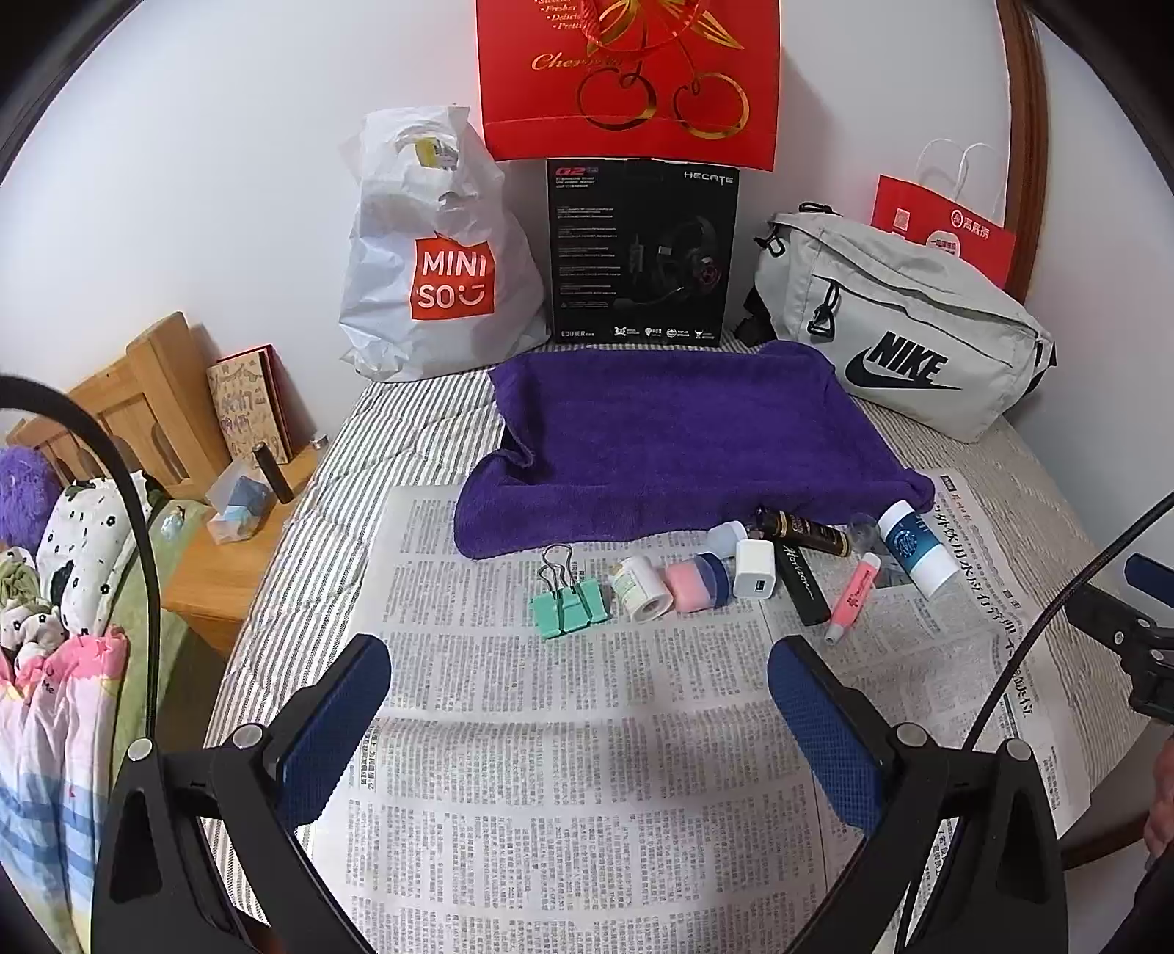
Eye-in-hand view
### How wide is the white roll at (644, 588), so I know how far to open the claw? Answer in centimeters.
Looks like 2.9 cm.

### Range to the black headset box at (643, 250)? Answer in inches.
17.3 in, roughly.

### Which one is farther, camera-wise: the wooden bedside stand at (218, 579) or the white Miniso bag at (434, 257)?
The more distant is the wooden bedside stand.

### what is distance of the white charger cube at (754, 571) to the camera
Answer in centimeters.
26.1 cm, roughly.

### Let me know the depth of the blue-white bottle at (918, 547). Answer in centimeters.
Roughly 26.0 cm from the viewpoint.

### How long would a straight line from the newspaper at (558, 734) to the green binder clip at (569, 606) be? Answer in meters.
My estimate is 0.078 m.

